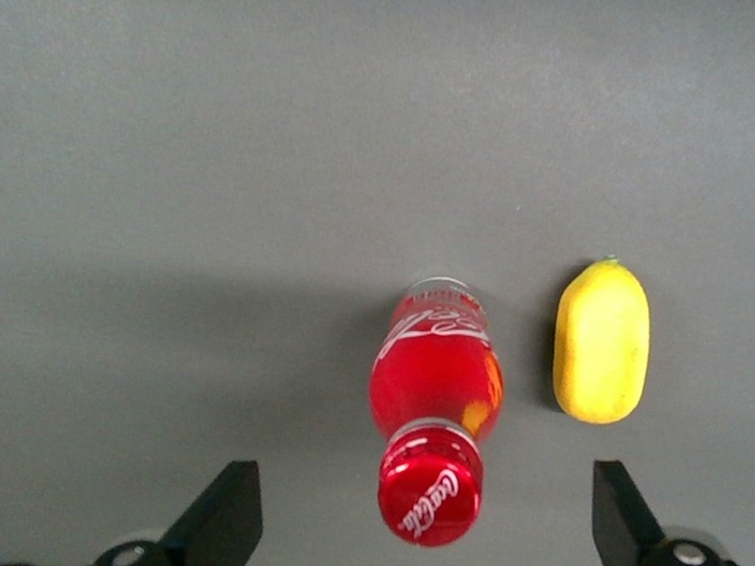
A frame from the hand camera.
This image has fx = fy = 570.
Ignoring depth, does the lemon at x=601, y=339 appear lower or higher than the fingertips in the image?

The lemon at x=601, y=339 is higher in the image.

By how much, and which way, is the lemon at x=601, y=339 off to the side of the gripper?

Something like 8.0 centimeters right.

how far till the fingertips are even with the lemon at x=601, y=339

Still 12.3 centimeters.

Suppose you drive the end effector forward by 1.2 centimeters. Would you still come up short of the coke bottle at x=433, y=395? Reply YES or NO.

YES

